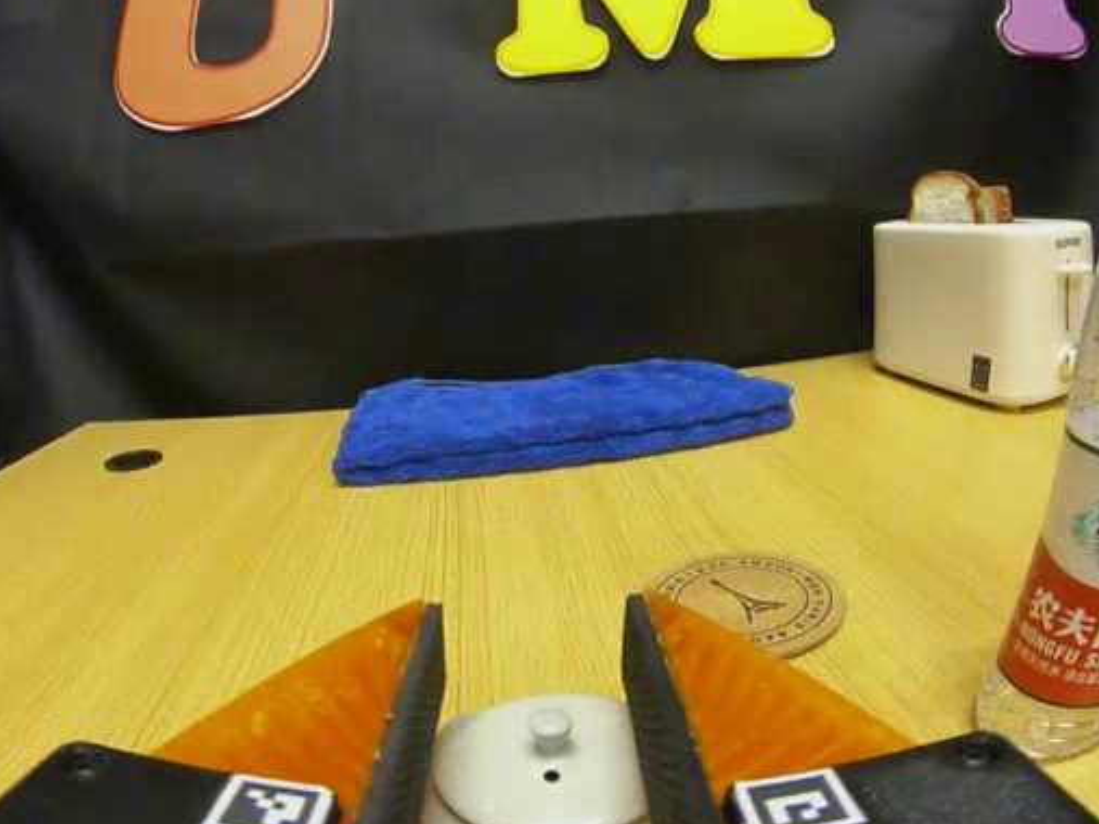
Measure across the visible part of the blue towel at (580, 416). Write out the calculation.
Actual size ≈ 33.5 cm
Edge pixels: (342, 436), (790, 399)
Apparent size = √((790 − 342)² + (436 − 399)²) = 450 px
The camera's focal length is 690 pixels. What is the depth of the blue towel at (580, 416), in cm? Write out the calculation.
Depth = focal length × actual size / apparent size = 690 × 33.5 / 450 = 51.4 cm
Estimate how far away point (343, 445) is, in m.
0.488
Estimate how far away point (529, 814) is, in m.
0.084
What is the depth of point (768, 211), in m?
0.626
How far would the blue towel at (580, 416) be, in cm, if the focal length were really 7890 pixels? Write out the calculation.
Depth = focal length × actual size / apparent size = 7890 × 33.5 / 450 = 587.4 cm
